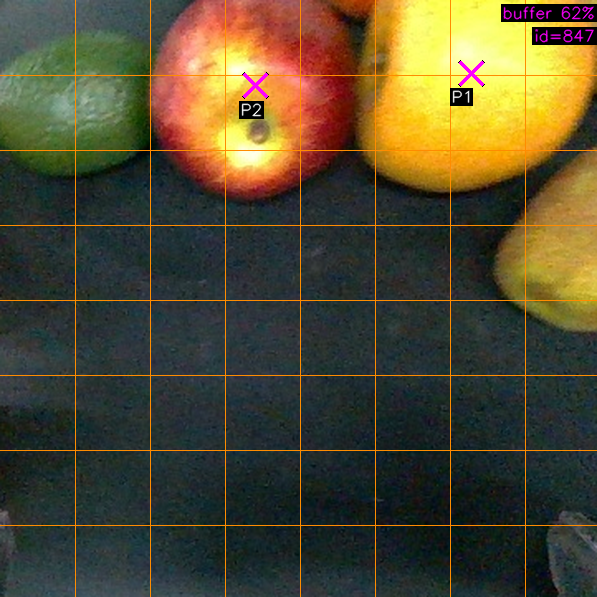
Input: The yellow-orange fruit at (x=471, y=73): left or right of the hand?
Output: Right
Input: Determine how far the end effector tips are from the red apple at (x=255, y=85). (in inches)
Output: 7.2 inches
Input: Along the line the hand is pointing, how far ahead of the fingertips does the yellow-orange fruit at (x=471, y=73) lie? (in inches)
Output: 6.4 inches
